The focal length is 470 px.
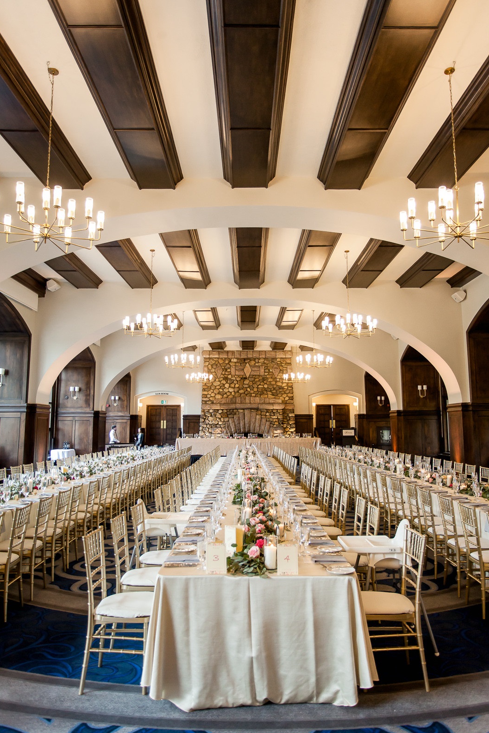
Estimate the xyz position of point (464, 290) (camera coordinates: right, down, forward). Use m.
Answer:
(5.60, -1.93, 11.96)

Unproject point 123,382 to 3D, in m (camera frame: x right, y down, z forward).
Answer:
(-5.38, 0.71, 21.03)

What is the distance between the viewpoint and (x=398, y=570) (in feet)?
18.5

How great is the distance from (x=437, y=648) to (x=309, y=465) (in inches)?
388

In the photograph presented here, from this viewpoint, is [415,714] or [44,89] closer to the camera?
[415,714]

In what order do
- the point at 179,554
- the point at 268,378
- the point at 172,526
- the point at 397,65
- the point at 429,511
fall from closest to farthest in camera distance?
the point at 179,554 < the point at 397,65 < the point at 172,526 < the point at 429,511 < the point at 268,378

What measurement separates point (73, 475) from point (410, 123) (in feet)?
24.0

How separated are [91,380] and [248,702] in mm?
14494

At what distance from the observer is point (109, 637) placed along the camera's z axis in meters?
3.16

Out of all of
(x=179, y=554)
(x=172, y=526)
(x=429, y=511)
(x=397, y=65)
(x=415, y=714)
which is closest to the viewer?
(x=415, y=714)

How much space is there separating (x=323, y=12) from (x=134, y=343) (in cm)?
1370

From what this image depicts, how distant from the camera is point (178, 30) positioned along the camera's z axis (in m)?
4.18

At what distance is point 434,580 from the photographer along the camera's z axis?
5328 mm

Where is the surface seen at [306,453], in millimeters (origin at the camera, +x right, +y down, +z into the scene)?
(2044, 2848, 15438)

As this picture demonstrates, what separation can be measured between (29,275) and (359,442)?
14922 millimetres

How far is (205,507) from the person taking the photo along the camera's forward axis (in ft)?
16.6

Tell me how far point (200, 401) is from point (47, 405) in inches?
400

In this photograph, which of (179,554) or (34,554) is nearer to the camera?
(179,554)

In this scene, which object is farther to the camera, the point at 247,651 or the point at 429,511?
the point at 429,511

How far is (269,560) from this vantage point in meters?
3.05

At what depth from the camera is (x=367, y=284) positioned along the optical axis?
39.0 feet

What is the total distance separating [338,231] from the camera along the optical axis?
24.0 ft

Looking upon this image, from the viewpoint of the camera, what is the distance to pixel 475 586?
510 cm
